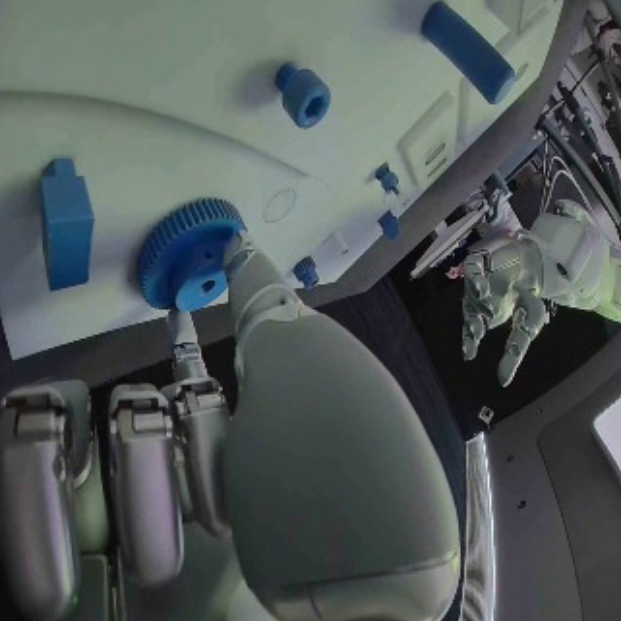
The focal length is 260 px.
the gear at x=190, y=256 range from camera (inches):
4
measured depth of the surface at x=264, y=213 (inches):
6
the surface at x=397, y=173 z distance from camera (inches):
9
farther item, the surface at x=184, y=209 vs the blue block at x=66, y=221:
surface at x=184, y=209
spatial distance the blue block at x=66, y=221 to the surface at x=300, y=190 (inches):
5
the surface at x=324, y=258 distance to camera (inches):
11
